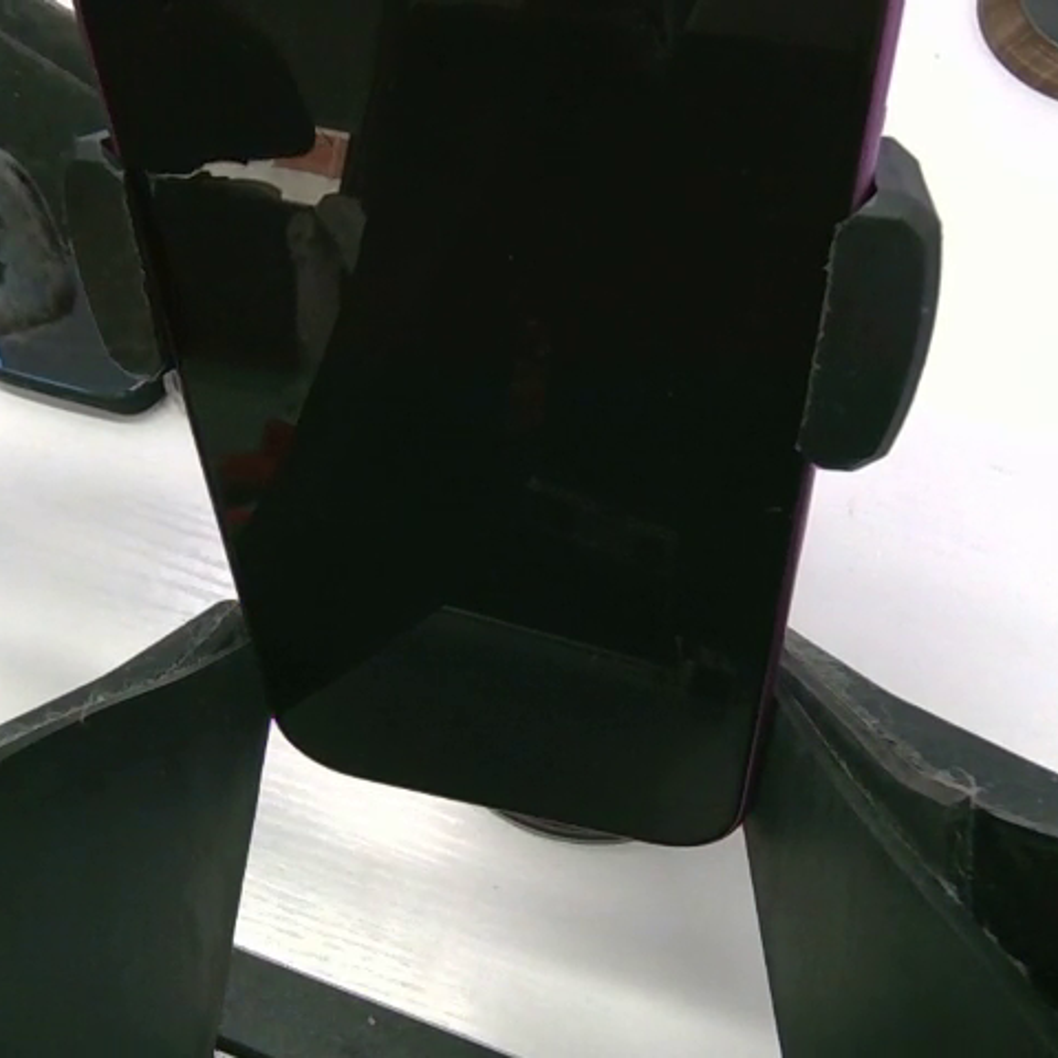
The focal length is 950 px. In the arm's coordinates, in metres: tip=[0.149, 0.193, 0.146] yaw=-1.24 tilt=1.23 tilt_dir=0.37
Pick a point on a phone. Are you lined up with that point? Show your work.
Phone: pixel (497, 373)
Where the gripper would land if it went straight down: (503, 641)
Gap right in the image ≈ 0.005 m
Gap up in the image ≈ 0.012 m
Image right, in the arm's axes = (cos(yaw), sin(yaw)) = (cos(-1.24), sin(-1.24)) = (0.325, -0.946)
Image up, in the arm's axes = (-sin(yaw), cos(yaw)) = (0.946, 0.325)
Move = gap right × image right + gap up × image up = 0.005 × (0.325, -0.946) + 0.012 × (0.946, 0.325) = (0.013, -0.001) m
New position = tip + move = (0.149, 0.193) + (0.013, -0.001) = (0.162, 0.192) m
Length of the move = √(0.013² + (-0.001)²) = 0.013 m
Lined up (within 0.02 m)? 0.013 < 0.02, so yes
